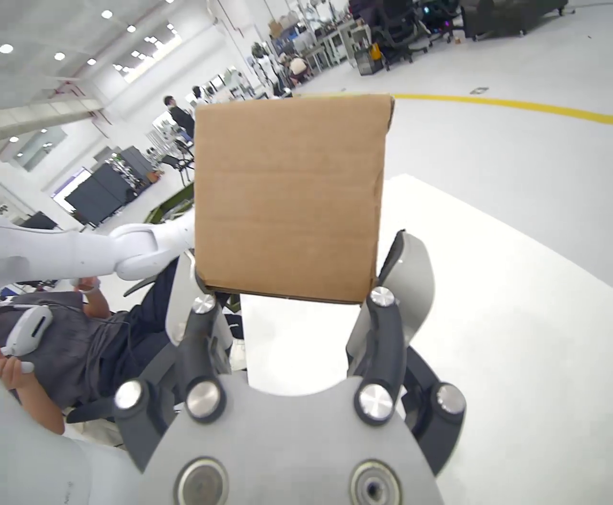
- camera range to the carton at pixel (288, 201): 9.2 cm.
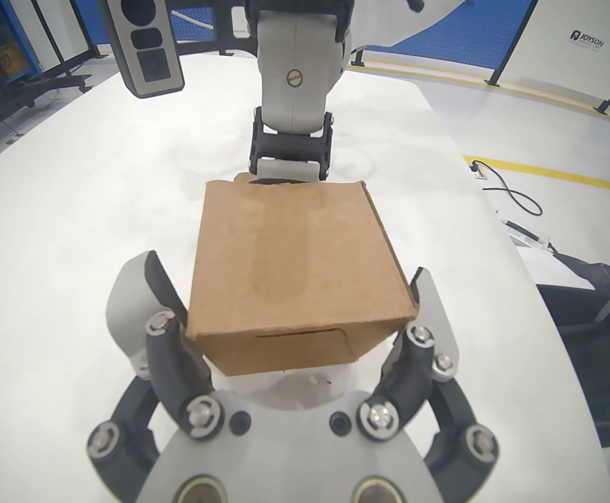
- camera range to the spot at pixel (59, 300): 14.8 cm.
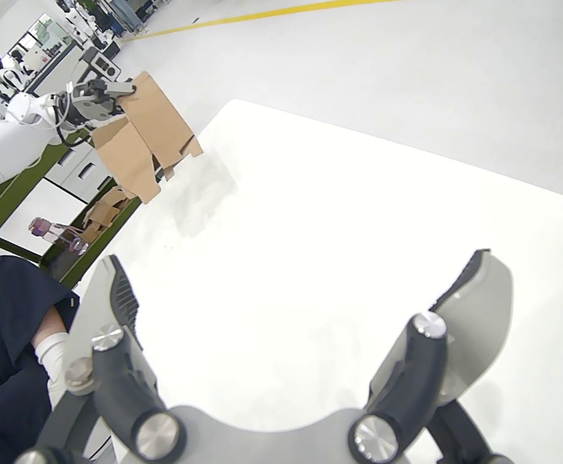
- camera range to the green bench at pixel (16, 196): 80.7 cm.
